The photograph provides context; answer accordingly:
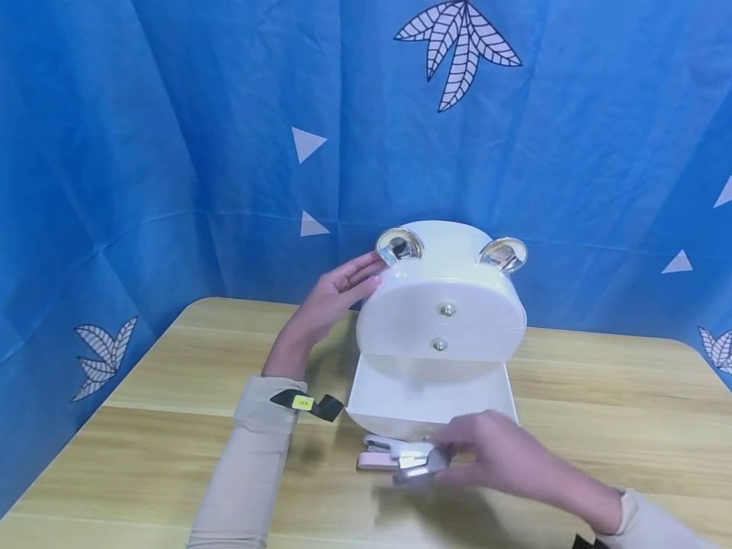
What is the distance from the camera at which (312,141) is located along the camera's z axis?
0.520 m

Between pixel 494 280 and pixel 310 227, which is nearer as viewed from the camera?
pixel 494 280

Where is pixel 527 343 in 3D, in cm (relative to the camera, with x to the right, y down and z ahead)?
(33.8, 16.1, 71.9)

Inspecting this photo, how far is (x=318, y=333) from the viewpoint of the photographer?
44.5 cm

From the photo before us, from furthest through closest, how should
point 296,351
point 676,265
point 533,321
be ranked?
point 533,321 > point 676,265 > point 296,351

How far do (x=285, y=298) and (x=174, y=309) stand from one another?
0.631 feet

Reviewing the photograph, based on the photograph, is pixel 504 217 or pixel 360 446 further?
pixel 504 217

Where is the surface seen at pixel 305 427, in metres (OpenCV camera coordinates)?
(-0.084, 0.239, 0.521)

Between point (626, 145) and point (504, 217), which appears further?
point (504, 217)

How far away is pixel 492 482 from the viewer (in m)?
0.327

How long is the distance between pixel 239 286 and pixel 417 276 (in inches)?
16.23

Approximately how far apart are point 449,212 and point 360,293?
0.222 m

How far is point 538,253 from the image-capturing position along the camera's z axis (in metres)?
0.589

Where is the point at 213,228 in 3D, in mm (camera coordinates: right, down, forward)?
(-257, -87, 647)

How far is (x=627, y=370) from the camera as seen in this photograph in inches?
23.31

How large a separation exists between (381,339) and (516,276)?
1.008ft

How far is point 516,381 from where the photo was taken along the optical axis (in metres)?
0.641

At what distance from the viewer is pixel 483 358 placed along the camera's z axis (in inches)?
19.46

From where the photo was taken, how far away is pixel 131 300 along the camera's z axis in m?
0.609

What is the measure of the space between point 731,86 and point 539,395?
54.4cm

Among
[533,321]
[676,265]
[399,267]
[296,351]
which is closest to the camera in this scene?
[296,351]

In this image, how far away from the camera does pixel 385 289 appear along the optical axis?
0.449 metres

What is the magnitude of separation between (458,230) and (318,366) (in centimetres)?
32.9
